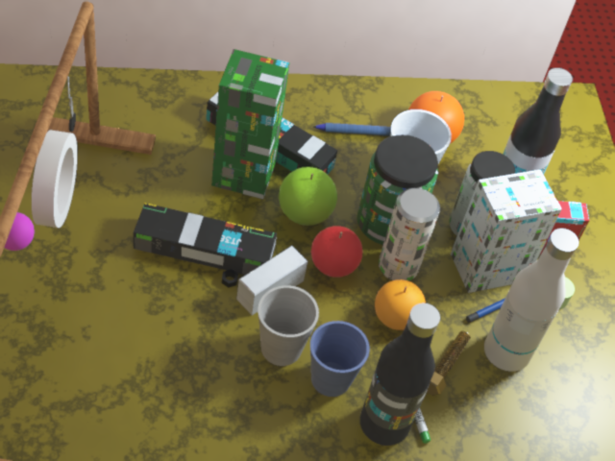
Report the depth value at the cup seen at column 288, row 319. I need it in m.
Approximately 1.29 m.
What depth would a depth sensor at the camera report for the spot at pixel column 195, row 243 (m)?
Depth: 1.33 m.
Along the viewing direction, how far away is the bolt seen at column 447, row 363 (m)?
The bolt seen at column 447, row 363 sits about 1.29 m away.
Tell which is farther away: the box seen at column 504, row 229 or the spot at pixel column 117, row 60.
The spot at pixel column 117, row 60 lies farther out.
